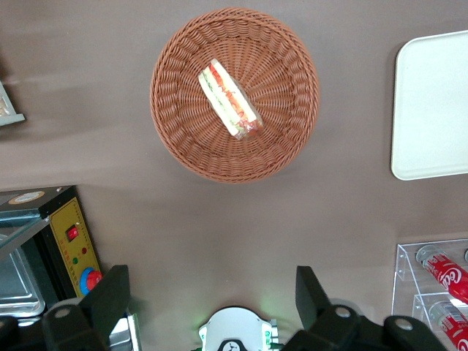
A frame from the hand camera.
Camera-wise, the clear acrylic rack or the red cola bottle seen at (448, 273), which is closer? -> red cola bottle
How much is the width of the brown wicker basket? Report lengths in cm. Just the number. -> 28.8
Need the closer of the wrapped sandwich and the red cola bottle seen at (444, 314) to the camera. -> wrapped sandwich
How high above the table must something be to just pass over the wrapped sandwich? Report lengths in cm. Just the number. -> 13.2
